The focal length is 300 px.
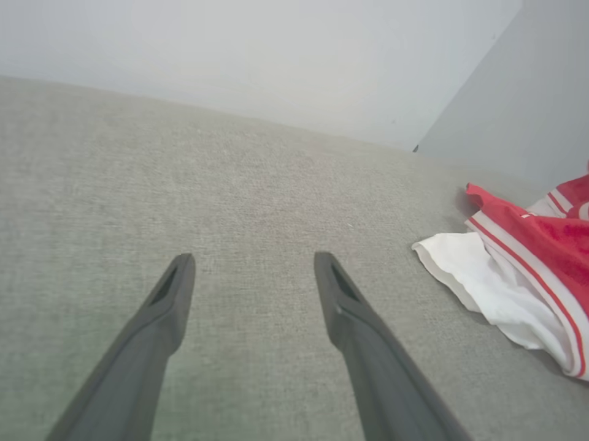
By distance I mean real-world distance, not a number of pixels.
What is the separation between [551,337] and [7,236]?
0.357m

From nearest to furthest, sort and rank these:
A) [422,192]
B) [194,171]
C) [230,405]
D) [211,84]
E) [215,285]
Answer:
[230,405] → [215,285] → [194,171] → [422,192] → [211,84]

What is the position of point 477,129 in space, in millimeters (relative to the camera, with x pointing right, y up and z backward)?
(440, 223, -780)

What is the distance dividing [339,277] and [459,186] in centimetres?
35.1

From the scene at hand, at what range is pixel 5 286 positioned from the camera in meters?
0.131

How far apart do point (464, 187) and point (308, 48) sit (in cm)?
32.1

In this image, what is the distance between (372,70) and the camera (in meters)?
0.557

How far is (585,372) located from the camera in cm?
22.7

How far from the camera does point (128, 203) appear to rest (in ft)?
0.624

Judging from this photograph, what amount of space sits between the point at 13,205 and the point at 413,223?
303 millimetres

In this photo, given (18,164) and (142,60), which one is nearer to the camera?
(18,164)

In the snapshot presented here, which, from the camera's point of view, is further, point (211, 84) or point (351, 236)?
point (211, 84)

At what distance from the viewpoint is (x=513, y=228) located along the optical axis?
10.80 inches

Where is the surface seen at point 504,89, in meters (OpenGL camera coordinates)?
(0.467, 0.293, -0.713)

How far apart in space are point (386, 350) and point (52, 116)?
0.294 metres

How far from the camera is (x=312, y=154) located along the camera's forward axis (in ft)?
1.057

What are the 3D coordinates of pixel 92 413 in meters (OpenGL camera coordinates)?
(-0.036, -0.035, -0.050)

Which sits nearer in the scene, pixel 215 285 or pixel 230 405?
pixel 230 405

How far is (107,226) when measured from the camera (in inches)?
6.80

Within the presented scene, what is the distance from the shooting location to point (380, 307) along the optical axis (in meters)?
0.207

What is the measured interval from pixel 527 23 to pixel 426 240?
634 mm

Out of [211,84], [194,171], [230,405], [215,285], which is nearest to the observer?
[230,405]

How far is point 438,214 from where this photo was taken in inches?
12.53
